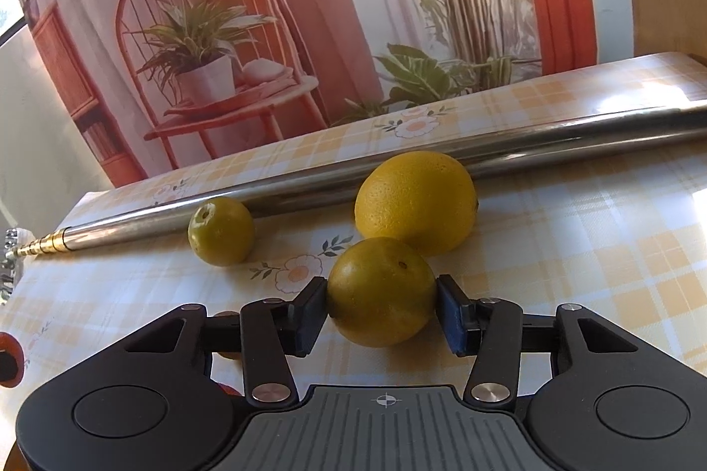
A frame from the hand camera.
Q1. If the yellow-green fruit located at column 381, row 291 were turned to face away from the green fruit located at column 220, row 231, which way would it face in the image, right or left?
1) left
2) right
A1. 2)

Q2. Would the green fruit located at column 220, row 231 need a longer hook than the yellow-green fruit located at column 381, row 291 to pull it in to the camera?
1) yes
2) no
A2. 1)

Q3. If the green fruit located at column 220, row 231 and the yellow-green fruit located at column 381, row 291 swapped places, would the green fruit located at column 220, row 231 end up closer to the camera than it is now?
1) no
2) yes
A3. 2)

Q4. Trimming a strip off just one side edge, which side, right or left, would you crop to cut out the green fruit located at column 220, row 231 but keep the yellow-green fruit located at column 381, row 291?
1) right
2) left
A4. 2)

